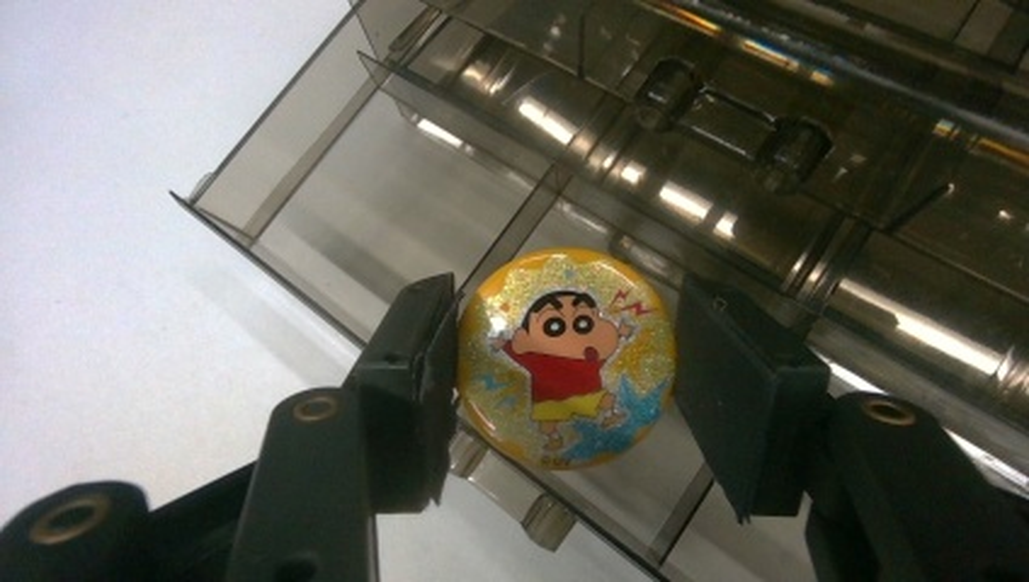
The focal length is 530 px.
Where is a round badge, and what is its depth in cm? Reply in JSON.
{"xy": [566, 357], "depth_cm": 8.5}
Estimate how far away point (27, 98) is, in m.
0.237
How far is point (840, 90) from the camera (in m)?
0.084
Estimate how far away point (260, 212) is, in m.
0.204
